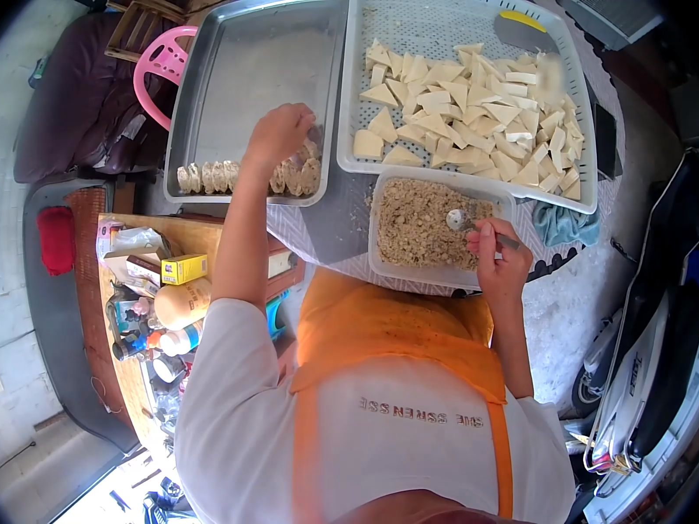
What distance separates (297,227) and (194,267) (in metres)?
0.31

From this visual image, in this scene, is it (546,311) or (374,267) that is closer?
(374,267)

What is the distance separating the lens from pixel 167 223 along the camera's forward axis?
64.9 cm

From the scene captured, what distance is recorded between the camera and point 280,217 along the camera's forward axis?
450mm

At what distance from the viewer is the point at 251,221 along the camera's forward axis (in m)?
0.32

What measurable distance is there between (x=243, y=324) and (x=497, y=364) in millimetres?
296

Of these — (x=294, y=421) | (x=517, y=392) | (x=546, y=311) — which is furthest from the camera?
(x=546, y=311)

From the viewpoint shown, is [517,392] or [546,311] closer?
[517,392]

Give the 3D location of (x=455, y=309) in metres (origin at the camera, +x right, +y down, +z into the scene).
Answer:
(0.188, 0.083, 0.445)

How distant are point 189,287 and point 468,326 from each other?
605 mm

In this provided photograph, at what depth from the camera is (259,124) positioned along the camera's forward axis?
31.7 cm

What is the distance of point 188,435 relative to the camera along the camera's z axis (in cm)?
14.6

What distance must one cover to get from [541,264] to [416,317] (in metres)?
0.27

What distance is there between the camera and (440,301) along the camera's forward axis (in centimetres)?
45.5

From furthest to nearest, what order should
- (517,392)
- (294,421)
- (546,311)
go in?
(546,311) > (517,392) > (294,421)

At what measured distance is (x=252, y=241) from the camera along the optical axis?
32.4cm

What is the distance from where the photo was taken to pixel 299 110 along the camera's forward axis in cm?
33.7

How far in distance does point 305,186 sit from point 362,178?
94 mm

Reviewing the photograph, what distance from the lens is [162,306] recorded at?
49.0cm

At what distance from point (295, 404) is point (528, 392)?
1.190ft

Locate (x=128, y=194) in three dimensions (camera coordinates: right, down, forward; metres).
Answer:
(-1.132, -0.373, 1.005)

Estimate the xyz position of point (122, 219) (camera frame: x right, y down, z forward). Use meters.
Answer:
(-0.797, -0.164, 0.688)
